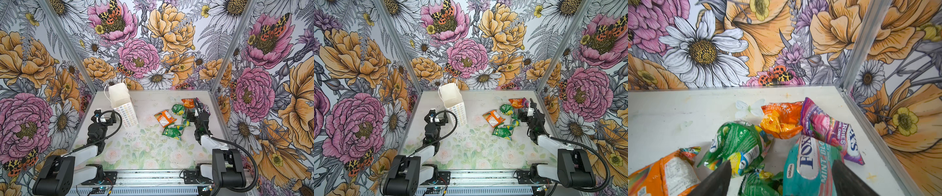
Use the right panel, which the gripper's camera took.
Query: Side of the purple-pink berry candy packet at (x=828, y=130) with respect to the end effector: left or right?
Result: Right, I think.
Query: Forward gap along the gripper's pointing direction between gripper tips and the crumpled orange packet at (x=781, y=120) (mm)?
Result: 144 mm in the pointing direction.
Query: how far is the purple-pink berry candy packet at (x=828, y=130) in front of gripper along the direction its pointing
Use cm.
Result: About 11.3 cm, forward only.
